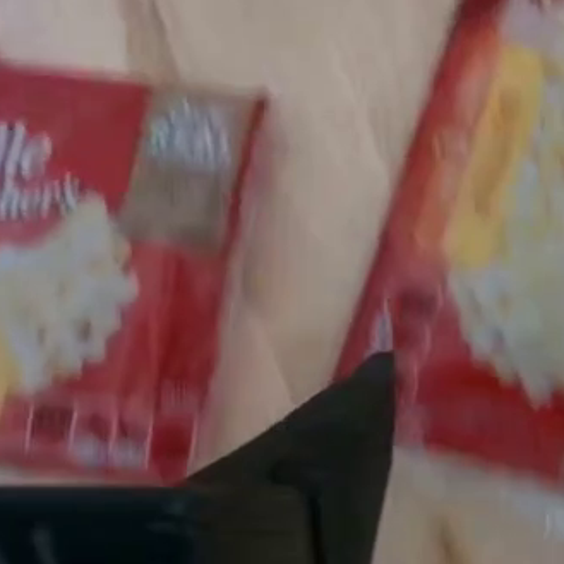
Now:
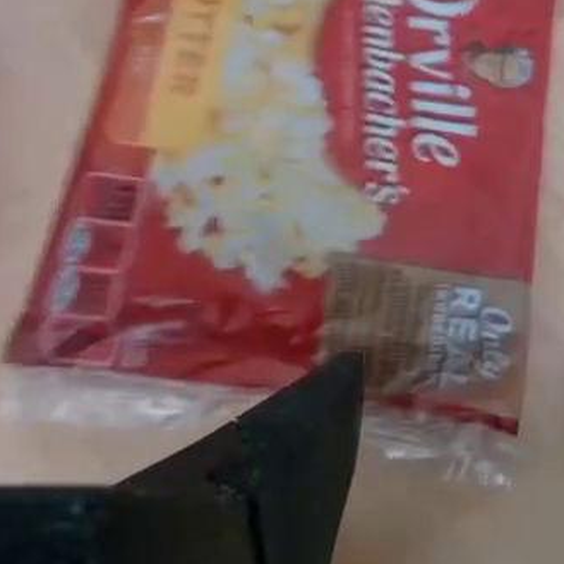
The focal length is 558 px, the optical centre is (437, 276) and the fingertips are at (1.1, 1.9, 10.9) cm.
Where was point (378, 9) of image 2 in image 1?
out of view
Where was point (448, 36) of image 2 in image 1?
out of view
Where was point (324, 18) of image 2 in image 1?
out of view
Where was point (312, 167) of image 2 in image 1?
out of view
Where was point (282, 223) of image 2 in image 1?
[554, 350]
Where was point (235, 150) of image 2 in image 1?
[519, 274]
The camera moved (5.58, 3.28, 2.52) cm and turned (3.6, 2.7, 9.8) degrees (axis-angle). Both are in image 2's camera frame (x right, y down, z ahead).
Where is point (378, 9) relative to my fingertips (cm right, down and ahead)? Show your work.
In image 1: out of view, so can't triangulate
Estimated depth ≈ 12.6 cm
Right of the camera = (x − centre x) × depth / focal length = (378 − 437) × 12.6 / 558 = -1.3 cm
Down from the camera = (y − centre y) × depth / focal length = (9 − 276) × 12.6 / 558 = -6.0 cm
Offset = (right, down, depth) − fingertips = (-1.3, -6.0, 12.6) − (1.1, 1.9, 10.9) = (-2.4, -7.9, 1.7) cm
Between the fingers? no
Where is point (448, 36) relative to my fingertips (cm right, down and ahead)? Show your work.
In image 1: out of view, so can't triangulate
Estimated depth ≈ 12.5 cm
Right of the camera = (x − centre x) × depth / focal length = (448 − 437) × 12.5 / 558 = 0.2 cm
Down from the camera = (y − centre y) × depth / focal length = (36 − 276) × 12.5 / 558 = -5.4 cm
Offset = (right, down, depth) − fingertips = (0.2, -5.4, 12.5) − (1.1, 1.9, 10.9) = (-0.9, -7.3, 1.6) cm
Between the fingers? no
